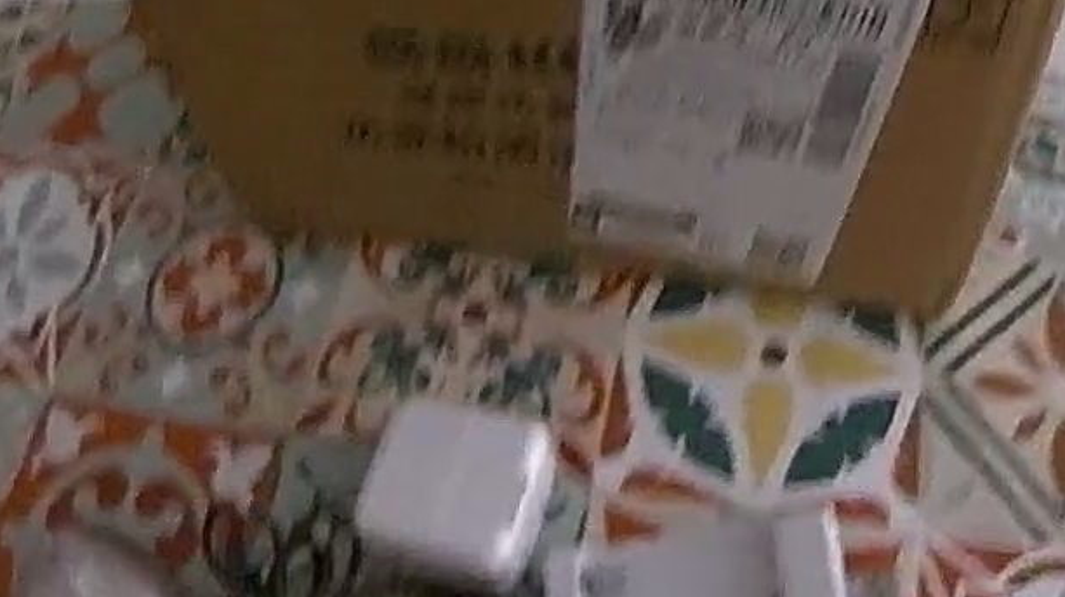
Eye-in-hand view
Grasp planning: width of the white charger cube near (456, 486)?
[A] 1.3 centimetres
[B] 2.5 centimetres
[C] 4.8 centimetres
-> C
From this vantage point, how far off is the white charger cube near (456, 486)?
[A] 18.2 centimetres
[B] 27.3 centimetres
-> B
